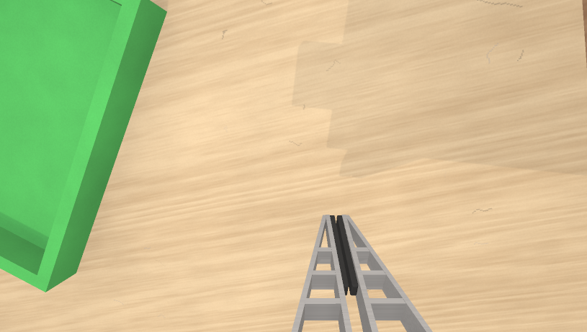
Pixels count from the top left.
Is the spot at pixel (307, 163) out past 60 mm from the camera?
Yes.
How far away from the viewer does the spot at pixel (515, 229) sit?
Around 14.6 cm.
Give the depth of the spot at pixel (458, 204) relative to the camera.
Around 14.7 cm.
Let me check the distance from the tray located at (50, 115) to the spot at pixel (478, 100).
Around 23.6 cm.
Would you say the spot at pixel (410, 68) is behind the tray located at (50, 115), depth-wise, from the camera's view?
No.
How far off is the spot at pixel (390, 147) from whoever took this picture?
Around 14.6 cm.
